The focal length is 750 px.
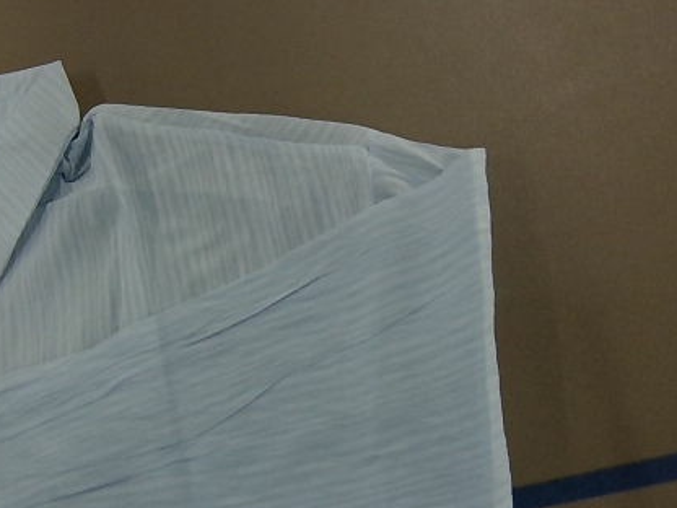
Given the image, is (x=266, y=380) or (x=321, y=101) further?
(x=321, y=101)

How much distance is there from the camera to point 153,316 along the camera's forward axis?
35.6cm

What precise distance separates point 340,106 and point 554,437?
177mm

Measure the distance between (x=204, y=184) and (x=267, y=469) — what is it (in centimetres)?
13.9

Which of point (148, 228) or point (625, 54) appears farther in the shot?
point (148, 228)

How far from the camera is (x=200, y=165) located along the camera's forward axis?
0.369 meters

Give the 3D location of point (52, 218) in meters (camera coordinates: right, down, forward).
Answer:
(-0.146, -0.018, 0.377)

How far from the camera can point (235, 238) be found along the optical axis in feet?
1.173

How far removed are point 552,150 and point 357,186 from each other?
3.43 inches

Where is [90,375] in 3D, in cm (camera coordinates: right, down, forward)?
(-11.9, 5.8, 35.5)

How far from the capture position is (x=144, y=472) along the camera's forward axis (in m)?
0.340

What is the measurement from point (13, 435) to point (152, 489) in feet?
0.258

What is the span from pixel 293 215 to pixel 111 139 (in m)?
0.104

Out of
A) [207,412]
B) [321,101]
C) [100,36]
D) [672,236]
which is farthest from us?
[100,36]

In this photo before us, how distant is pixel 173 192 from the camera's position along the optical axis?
0.369 meters

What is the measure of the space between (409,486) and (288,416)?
60 millimetres

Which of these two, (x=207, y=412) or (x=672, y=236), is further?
(x=207, y=412)

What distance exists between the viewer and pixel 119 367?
353mm

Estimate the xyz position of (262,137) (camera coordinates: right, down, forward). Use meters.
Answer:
(-0.037, -0.057, 0.366)

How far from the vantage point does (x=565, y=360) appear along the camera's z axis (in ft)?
1.041

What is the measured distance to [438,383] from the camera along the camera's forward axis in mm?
315

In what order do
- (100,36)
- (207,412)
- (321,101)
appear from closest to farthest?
1. (207,412)
2. (321,101)
3. (100,36)

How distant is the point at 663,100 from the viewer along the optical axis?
33.2 cm
